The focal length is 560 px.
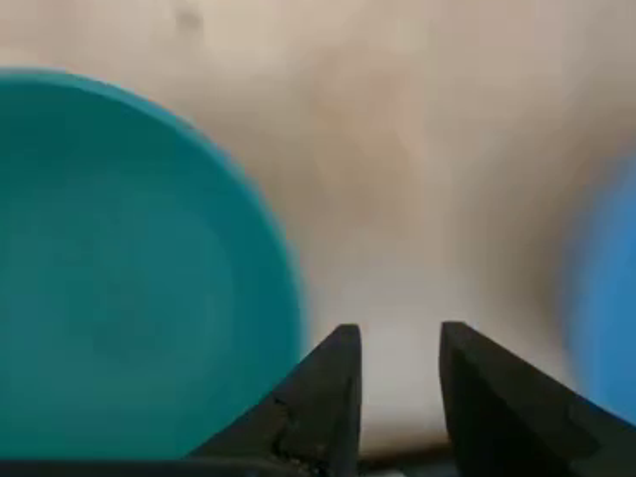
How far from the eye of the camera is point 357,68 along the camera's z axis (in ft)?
0.705

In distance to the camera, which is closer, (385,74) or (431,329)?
(385,74)

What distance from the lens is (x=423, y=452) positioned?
0.814 feet

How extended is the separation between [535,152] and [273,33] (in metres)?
0.114

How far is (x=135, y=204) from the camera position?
0.218 meters

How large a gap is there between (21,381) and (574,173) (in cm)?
23.4

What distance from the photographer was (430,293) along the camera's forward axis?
9.22 inches

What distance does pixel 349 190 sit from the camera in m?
0.225

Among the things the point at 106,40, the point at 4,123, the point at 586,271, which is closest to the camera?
the point at 4,123

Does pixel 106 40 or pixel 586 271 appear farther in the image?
pixel 586 271

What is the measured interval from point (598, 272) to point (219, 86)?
0.567 ft

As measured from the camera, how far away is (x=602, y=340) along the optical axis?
0.232 metres

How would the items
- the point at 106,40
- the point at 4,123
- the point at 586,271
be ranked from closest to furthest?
1. the point at 4,123
2. the point at 106,40
3. the point at 586,271

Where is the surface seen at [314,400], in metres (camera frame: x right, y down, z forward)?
(0.000, 0.021, 0.072)

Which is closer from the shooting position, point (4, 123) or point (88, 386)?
point (4, 123)

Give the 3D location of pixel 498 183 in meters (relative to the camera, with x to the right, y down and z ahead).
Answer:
(0.074, -0.023, 0.225)

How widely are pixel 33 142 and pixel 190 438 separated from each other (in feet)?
0.399

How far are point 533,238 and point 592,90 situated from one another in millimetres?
63

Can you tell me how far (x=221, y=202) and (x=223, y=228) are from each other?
1.1cm

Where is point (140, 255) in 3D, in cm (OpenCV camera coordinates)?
(-7.0, 0.7, 22.4)

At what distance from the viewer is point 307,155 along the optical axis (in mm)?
222

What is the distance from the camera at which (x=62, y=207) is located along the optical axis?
0.214 meters

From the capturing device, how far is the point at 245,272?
0.723ft
